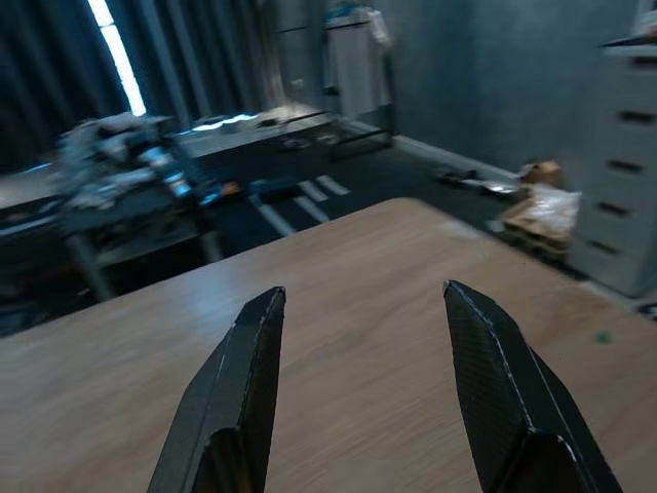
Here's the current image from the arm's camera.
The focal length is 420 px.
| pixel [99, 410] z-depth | 33 centimetres |
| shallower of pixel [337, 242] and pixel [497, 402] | pixel [497, 402] |
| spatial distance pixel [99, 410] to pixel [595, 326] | 40 centimetres |
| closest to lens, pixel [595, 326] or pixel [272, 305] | pixel [272, 305] |
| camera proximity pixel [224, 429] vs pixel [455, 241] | pixel [224, 429] |
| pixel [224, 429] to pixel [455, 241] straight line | 43 centimetres |
